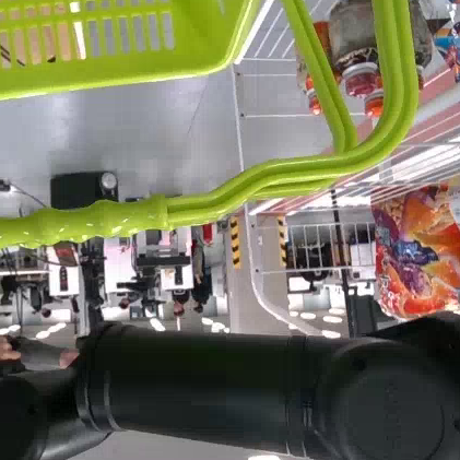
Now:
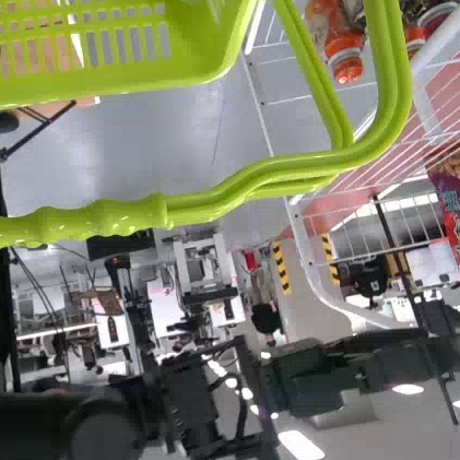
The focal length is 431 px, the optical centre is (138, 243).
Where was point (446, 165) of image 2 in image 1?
[387, 205]
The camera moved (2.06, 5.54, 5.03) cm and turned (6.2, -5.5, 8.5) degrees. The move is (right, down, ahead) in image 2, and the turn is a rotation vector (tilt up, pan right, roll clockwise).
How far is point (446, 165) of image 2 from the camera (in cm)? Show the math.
In image 1: (387, 205)
Lens distortion: too large to triangulate
Estimated depth ≈ 57.7 cm
